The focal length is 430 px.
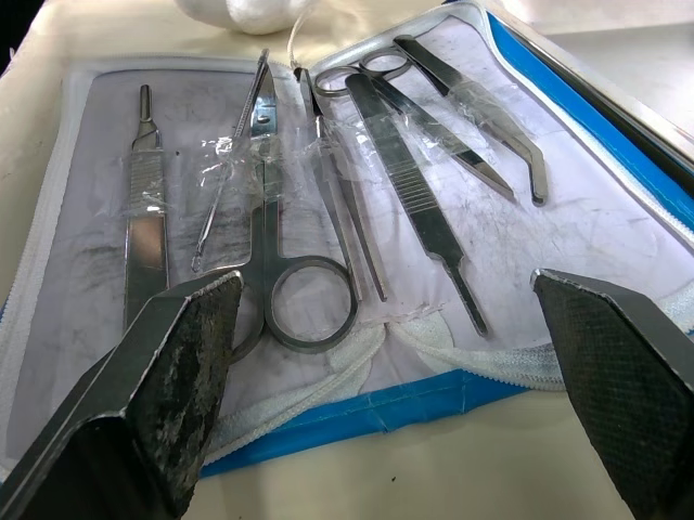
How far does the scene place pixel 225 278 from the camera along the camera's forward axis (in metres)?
0.09

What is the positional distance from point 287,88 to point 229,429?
0.13m

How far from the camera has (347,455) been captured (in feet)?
0.27

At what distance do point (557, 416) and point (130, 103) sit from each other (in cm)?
17.0

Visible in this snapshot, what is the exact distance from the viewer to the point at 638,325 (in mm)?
69

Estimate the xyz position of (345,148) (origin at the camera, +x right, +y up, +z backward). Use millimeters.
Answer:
(0, 35, -138)

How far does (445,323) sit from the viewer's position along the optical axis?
96 millimetres

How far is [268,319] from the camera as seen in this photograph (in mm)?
99

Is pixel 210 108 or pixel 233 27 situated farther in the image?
pixel 233 27

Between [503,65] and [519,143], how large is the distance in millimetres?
52

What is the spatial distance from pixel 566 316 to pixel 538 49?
0.13 meters

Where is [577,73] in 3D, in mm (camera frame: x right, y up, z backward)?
(86, 69, -156)

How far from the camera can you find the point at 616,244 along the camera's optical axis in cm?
10.5

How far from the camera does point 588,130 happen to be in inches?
5.15

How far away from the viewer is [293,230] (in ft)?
0.38

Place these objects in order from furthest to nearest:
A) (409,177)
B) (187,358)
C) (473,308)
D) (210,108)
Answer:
(210,108) → (409,177) → (473,308) → (187,358)

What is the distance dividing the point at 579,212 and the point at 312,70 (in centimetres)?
12.0

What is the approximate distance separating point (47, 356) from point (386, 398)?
73 millimetres

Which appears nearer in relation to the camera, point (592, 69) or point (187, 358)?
point (187, 358)

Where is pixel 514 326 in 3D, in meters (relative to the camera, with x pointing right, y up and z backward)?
(0.037, -0.015, -0.092)

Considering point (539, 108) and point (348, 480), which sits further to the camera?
point (539, 108)

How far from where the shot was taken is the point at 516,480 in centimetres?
7.3

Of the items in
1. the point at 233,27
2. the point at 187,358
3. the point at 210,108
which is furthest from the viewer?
the point at 233,27
